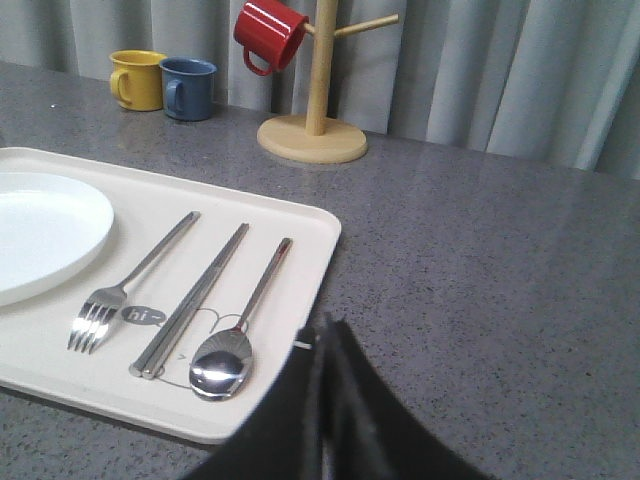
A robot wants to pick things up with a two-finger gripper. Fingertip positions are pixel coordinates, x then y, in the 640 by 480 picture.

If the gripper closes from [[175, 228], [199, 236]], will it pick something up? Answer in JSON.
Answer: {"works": false, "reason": "off_balance"}

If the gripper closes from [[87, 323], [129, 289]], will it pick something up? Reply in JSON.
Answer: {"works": false, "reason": "too_narrow"}

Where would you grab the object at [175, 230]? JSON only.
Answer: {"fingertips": [[120, 270], [158, 276]]}

